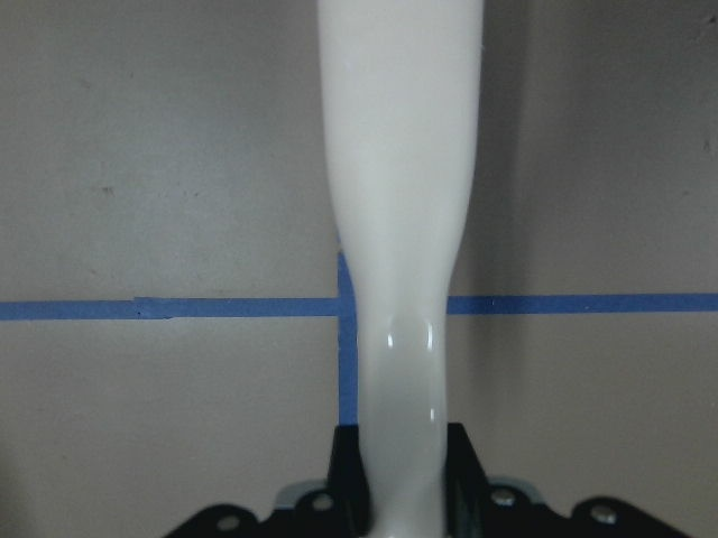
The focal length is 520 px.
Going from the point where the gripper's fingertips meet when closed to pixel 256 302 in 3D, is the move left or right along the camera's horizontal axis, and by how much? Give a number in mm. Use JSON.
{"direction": "left", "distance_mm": 63}

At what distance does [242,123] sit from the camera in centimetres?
22.0

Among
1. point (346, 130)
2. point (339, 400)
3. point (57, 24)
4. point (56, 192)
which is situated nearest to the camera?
point (346, 130)

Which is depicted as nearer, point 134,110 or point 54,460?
point 134,110

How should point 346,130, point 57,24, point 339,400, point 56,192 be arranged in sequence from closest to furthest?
point 346,130 → point 57,24 → point 56,192 → point 339,400

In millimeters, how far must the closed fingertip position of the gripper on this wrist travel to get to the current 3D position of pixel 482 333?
113

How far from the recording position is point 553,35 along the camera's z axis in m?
0.21

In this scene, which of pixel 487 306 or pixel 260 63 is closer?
pixel 260 63

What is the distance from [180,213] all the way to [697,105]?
0.765 feet

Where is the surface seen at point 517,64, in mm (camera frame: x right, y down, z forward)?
(64, -84, 217)

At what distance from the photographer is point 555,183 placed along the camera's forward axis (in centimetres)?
23.5

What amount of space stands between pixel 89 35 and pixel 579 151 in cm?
21.1

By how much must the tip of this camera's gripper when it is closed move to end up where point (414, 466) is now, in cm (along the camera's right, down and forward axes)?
(0.1, -1.0, -3.2)

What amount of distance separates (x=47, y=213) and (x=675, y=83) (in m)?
0.28

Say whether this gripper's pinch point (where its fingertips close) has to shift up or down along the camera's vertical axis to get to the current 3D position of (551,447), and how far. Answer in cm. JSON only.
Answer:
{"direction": "down", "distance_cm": 4.0}

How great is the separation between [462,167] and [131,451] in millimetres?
244

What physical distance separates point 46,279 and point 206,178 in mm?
92

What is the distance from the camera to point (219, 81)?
0.702ft

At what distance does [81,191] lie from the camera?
8.95 inches

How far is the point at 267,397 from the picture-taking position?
0.27m

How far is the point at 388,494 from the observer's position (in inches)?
5.03

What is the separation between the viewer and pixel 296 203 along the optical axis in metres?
0.23

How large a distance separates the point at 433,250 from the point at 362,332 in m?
0.03

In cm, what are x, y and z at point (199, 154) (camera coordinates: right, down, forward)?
(-7.2, -4.8, 22.4)

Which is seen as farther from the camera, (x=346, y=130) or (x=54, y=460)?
(x=54, y=460)

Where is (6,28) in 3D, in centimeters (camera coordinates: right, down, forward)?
(-14.3, -9.4, 20.4)

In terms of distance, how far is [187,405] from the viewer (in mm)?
266
